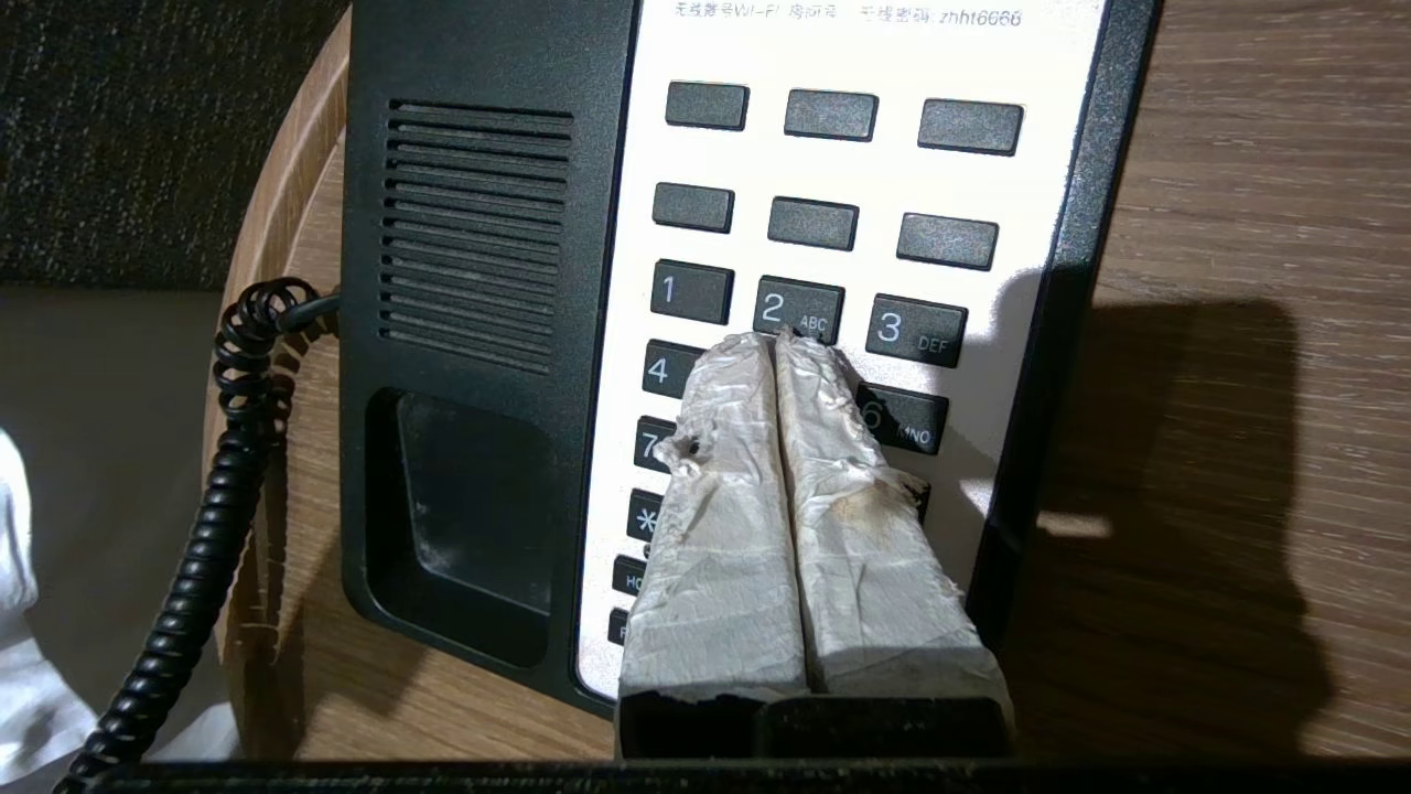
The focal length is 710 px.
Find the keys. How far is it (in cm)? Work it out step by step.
Pixel: (805, 315)
Edges: (756, 301), (839, 317)
Size in pixels = √((839 − 756)² + (317 − 301)²) = 85 px
Physical size ≈ 1.5 cm
Depth = focal length × physical size ÷ size in pixels = 710 × 1.5 ÷ 85 = 12.5 cm
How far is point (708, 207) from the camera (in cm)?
12.5
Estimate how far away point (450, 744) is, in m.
0.203
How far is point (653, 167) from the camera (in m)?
0.129
